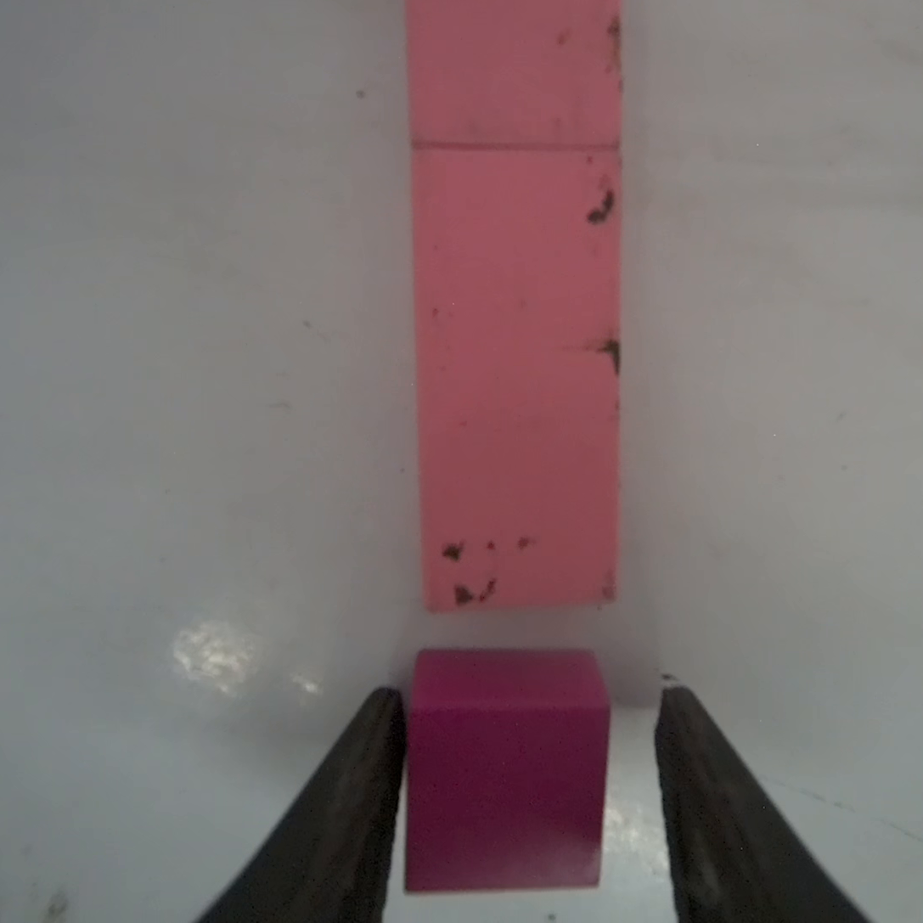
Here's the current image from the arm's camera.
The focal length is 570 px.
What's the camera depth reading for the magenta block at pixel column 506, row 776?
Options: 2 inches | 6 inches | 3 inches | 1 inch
3 inches
